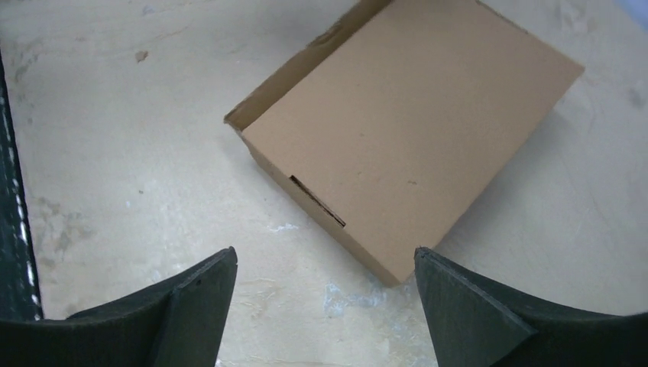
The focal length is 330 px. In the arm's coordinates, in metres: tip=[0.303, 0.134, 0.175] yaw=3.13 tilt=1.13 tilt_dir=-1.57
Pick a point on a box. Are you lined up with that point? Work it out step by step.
Box: pixel (385, 124)
Where the gripper would land if lowered vertically: (331, 273)
Offset right in the picture ≈ 0.047 m
Offset up in the picture ≈ 0.119 m
Picture right, in the arm's axes = (cos(yaw), sin(yaw)) = (cos(3.13), sin(3.13)) = (-1.000, 0.012)
Picture up, in the arm's axes = (-sin(yaw), cos(yaw)) = (-0.012, -1.000)
Move = offset right · picture right + offset up · picture up = 0.047 · (-1.000, 0.012) + 0.119 · (-0.012, -1.000) = (-0.048, -0.118) m
Goal = tip + move = (0.303, 0.134) + (-0.048, -0.118) = (0.255, 0.016) m
Length of the move = √((-0.048)² + (-0.118)²) = 0.127 m
Lined up (within 0.02 m)? 0.127 ≥ 0.02, so no
